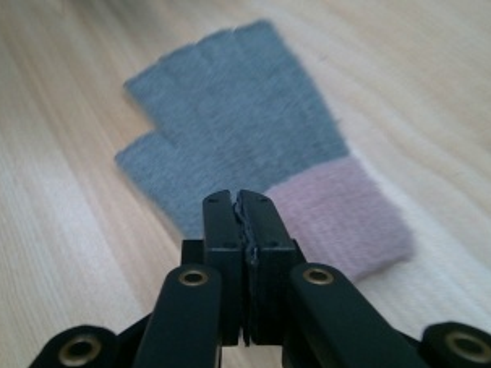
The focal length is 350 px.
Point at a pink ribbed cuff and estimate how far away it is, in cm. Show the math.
Position in the image: (345, 224)
Endpoints: (311, 169), (374, 271)
Size in the image = √((374 - 311)² + (271 - 169)²) = 120 px
Actual size ≈ 5.1 cm
Depth = focal length × actual size / size in the image = 350 × 5.1 / 120 = 14.9 cm
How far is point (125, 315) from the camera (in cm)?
15.8
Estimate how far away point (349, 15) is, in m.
0.204
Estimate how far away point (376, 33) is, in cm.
19.8
